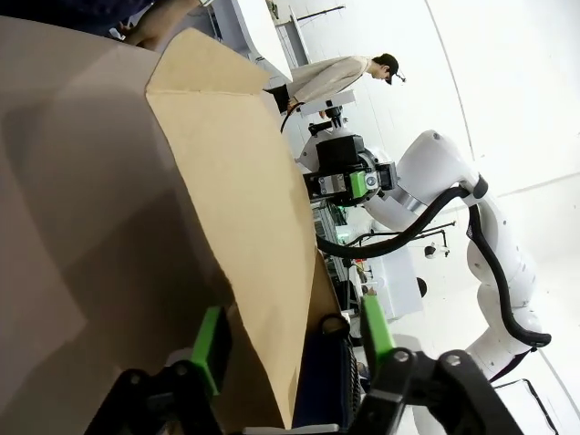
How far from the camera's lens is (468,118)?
3551 millimetres

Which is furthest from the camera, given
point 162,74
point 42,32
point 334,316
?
point 334,316

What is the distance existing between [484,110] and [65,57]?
4345 millimetres

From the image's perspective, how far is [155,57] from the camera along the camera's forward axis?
0.932 ft

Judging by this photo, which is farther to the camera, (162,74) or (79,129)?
(79,129)

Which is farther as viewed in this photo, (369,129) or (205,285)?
(369,129)

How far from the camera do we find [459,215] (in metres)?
3.859

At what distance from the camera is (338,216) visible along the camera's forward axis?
2518 mm

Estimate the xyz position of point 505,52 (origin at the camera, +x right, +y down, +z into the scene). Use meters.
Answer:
(2.679, -2.068, 3.129)

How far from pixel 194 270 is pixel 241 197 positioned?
0.451 feet

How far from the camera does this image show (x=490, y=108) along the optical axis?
3430 mm

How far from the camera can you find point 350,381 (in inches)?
12.15

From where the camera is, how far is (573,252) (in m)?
3.595

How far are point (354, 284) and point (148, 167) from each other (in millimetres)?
2411

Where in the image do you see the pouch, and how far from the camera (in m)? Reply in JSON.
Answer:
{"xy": [332, 387], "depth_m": 0.294}

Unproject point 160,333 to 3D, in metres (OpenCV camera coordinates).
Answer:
(-0.090, 0.080, 0.208)

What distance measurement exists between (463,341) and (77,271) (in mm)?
4001

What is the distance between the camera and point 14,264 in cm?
11.4
